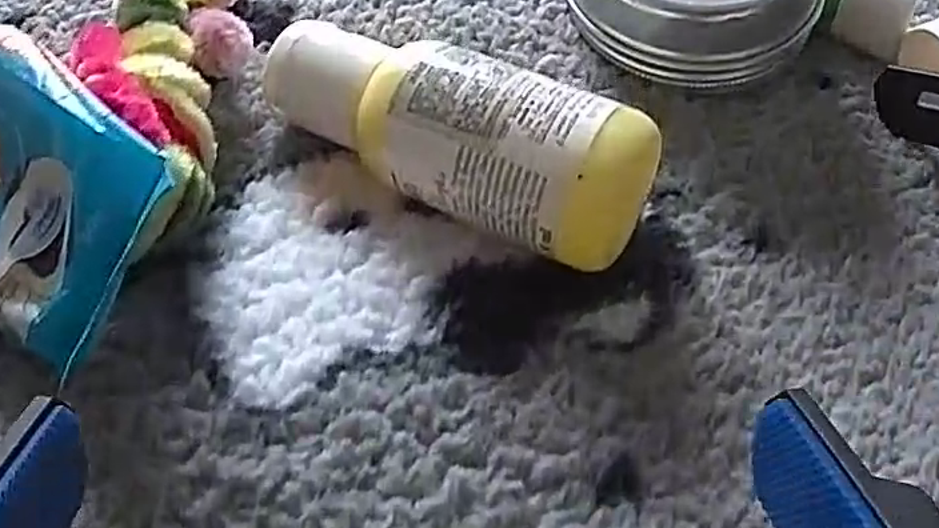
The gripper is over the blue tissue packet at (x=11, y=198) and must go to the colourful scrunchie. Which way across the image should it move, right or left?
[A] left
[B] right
[B]
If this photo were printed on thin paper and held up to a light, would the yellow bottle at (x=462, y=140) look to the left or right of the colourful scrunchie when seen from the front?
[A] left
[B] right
[B]
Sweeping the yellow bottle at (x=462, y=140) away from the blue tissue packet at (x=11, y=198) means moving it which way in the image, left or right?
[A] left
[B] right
[B]
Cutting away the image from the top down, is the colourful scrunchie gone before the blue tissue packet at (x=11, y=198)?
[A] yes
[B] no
[A]
